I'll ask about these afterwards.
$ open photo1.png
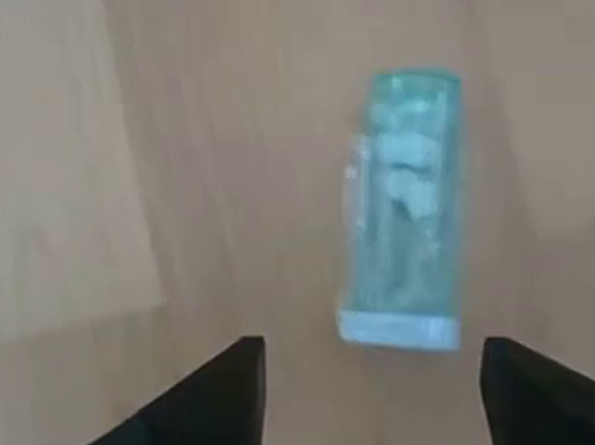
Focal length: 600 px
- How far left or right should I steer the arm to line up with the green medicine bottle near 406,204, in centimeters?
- 0.8 centimeters to the right, approximately.
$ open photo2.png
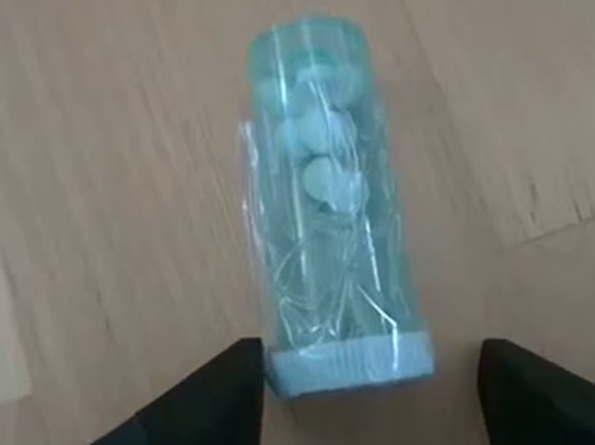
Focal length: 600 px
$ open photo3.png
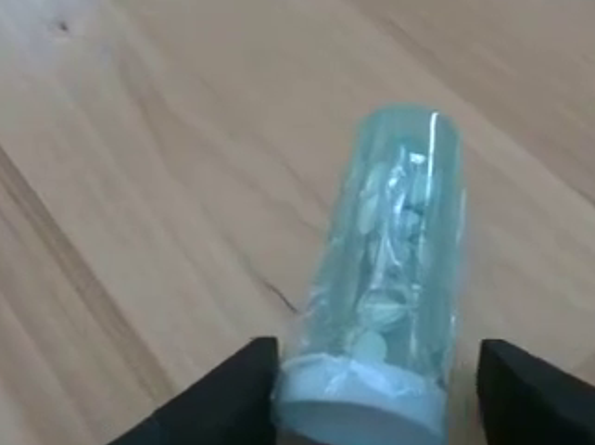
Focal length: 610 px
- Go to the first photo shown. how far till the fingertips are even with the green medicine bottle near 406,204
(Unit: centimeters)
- About 4.3 centimeters, forward only.
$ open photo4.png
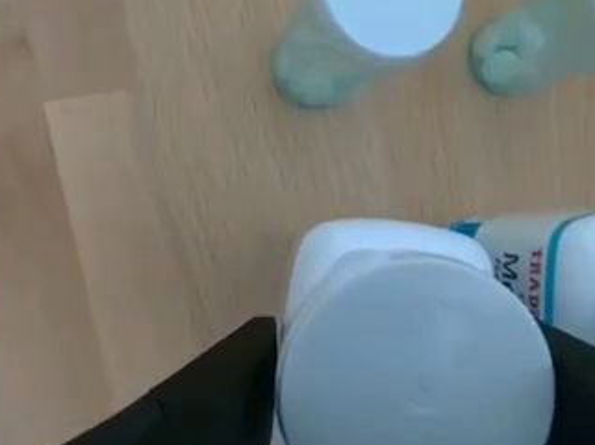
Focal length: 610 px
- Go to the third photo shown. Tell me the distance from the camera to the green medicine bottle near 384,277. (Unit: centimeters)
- The green medicine bottle near 384,277 sits about 9.9 centimeters away.
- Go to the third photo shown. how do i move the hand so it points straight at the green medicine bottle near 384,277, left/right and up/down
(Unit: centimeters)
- Adjust 0.2 centimeters to the left and 1.8 centimeters up.
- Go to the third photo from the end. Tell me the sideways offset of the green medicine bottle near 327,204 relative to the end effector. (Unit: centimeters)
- For the green medicine bottle near 327,204: 1.1 centimeters to the left.
